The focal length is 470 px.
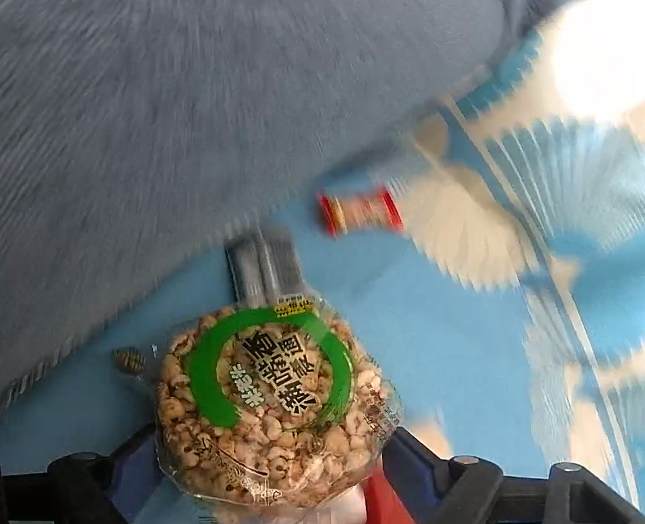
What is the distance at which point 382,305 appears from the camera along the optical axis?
0.948 feet

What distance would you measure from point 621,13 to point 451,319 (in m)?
0.33

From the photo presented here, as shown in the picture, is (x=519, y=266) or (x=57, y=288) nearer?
(x=57, y=288)

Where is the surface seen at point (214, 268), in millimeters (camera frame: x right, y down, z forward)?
(-52, 2, 225)

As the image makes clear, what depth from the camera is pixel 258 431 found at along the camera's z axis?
0.407 ft

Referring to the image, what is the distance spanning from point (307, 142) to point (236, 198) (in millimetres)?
27

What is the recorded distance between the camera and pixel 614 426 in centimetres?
45.8

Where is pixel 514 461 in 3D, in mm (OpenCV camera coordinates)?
(155, 151, 326)

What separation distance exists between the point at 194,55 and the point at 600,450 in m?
0.58

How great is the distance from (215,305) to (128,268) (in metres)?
0.14

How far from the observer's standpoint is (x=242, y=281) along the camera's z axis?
0.738 feet

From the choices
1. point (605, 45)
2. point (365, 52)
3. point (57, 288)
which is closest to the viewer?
point (57, 288)

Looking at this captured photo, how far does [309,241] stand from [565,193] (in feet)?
0.84

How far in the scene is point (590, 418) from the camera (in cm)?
45.2

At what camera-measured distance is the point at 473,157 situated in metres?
0.41

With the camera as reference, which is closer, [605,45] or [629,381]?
[605,45]

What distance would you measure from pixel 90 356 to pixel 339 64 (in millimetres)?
139

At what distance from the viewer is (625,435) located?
460mm

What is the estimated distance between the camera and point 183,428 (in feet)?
0.39

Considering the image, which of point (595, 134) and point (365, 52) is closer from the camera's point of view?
point (365, 52)

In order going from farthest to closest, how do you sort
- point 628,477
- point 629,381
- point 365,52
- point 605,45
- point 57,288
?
1. point 628,477
2. point 629,381
3. point 605,45
4. point 365,52
5. point 57,288

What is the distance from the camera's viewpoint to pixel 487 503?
0.252 ft

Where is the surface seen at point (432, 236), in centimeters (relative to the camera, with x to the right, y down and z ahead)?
(8.5, -2.1, 35.7)
